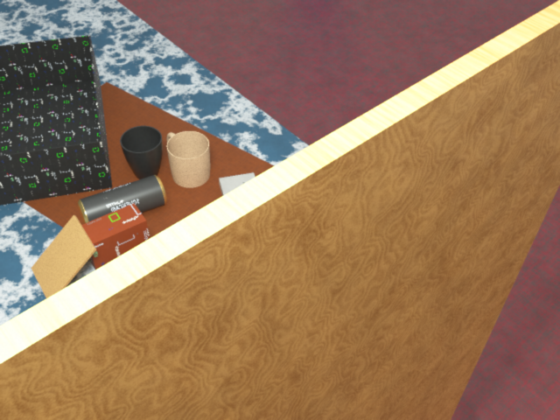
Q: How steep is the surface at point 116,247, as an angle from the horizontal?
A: ~90°
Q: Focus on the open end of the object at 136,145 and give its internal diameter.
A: ~7 centimeters
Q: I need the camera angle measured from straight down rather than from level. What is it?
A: ~43°
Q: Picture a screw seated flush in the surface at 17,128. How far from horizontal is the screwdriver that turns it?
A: ~90°
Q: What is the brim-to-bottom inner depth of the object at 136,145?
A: ~7 centimeters
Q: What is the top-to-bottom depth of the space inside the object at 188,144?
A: ~7 centimeters
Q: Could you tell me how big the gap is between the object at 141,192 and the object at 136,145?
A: ~2 centimeters
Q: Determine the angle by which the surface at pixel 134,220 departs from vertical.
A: ~89°
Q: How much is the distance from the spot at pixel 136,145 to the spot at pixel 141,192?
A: ~12 centimeters
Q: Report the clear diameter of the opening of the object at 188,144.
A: ~7 centimeters
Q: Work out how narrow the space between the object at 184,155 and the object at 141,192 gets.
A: ~3 centimeters
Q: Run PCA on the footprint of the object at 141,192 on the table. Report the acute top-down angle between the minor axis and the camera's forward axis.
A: ~28°
